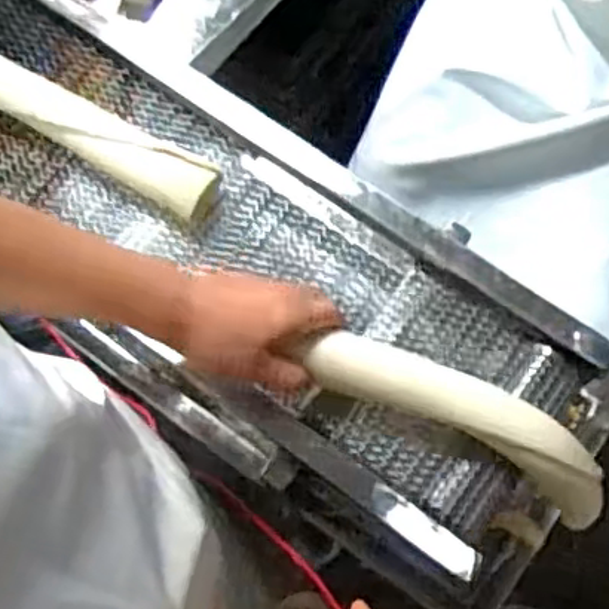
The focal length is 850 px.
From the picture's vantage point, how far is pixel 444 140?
871 millimetres

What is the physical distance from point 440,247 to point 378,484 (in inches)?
8.03

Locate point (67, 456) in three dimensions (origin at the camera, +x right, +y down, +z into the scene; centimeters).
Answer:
(-9.4, 6.1, 34.5)

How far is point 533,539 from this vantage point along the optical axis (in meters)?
0.77

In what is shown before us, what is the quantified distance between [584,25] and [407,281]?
32.8 centimetres

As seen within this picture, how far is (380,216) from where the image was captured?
0.72 metres

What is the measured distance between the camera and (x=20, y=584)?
29.6 centimetres

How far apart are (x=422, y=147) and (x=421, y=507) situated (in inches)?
15.47

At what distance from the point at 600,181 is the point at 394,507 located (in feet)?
1.31

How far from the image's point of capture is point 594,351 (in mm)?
688

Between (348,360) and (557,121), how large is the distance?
373 mm

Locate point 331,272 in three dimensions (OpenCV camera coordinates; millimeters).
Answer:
(24, -27, 726)

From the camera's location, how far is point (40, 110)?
741mm

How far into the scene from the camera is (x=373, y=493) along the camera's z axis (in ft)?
2.12

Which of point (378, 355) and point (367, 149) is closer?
point (378, 355)

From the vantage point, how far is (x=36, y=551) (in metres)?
0.31

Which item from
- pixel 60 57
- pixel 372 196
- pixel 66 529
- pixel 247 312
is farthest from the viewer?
pixel 60 57

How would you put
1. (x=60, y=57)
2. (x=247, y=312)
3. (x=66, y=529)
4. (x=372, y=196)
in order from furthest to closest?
(x=60, y=57), (x=372, y=196), (x=247, y=312), (x=66, y=529)

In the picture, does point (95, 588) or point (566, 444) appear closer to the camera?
point (95, 588)

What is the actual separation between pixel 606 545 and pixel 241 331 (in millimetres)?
986

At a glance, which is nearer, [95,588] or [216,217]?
[95,588]

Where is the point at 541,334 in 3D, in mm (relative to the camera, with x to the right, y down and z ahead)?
(195, 25, 691)

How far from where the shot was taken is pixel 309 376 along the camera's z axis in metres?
0.64
